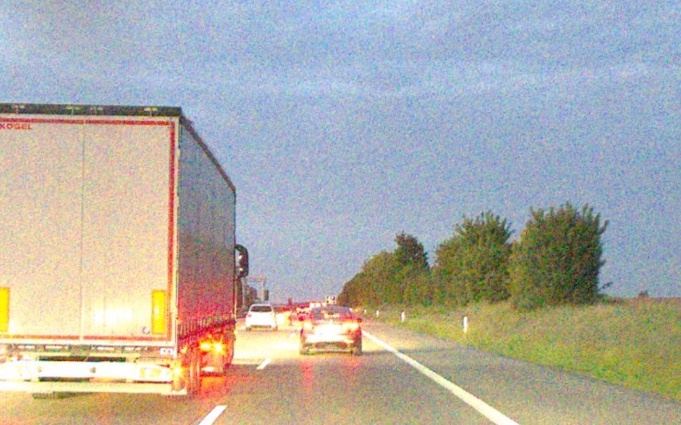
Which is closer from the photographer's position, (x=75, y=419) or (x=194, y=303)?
(x=75, y=419)

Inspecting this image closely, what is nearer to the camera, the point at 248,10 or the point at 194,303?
the point at 248,10

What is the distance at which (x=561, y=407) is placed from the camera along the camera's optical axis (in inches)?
814

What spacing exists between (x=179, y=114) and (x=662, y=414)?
779 centimetres

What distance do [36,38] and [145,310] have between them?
342 centimetres

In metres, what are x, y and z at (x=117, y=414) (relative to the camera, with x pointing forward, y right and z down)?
(19.11, -3.03, 2.61)

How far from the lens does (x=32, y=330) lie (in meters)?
17.3

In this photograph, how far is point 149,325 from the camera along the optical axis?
17393 mm

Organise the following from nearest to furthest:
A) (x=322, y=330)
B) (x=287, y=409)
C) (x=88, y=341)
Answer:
(x=88, y=341) < (x=287, y=409) < (x=322, y=330)

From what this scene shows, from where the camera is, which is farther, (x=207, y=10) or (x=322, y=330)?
(x=322, y=330)

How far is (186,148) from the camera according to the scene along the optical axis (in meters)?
19.5

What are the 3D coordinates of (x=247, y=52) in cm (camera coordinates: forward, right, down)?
(1767, -115, -189)

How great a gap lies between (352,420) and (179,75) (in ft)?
15.8

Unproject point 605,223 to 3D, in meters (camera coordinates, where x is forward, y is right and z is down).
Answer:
(68.78, 12.92, 0.52)

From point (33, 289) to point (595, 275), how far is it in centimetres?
5330

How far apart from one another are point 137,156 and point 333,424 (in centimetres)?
403

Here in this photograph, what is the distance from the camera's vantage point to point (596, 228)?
68.9 metres

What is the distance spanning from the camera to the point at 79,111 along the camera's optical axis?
688 inches

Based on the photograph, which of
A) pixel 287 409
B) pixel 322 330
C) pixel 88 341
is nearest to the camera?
pixel 88 341

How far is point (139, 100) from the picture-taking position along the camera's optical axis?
17559 mm

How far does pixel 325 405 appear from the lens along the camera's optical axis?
21095mm

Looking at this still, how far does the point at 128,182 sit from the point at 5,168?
1.50 m

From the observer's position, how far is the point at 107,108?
1750cm
